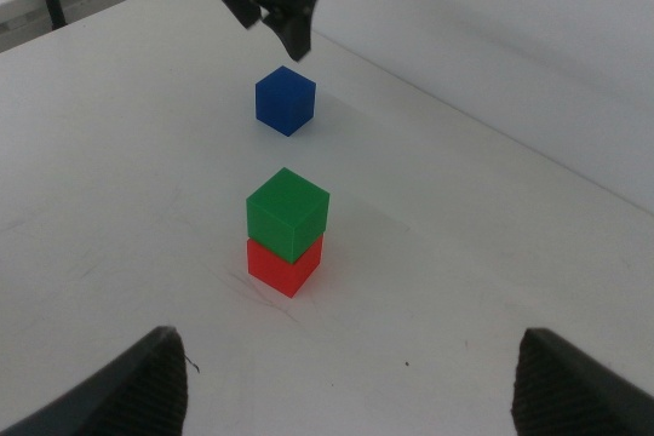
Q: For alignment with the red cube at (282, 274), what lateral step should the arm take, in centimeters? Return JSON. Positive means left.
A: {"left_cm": 4.6}
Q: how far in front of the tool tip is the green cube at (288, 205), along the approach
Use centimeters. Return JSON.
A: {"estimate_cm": 32.1}
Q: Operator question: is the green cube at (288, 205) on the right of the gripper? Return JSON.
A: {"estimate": false}
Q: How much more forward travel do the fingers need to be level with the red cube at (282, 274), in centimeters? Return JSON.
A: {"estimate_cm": 34.9}
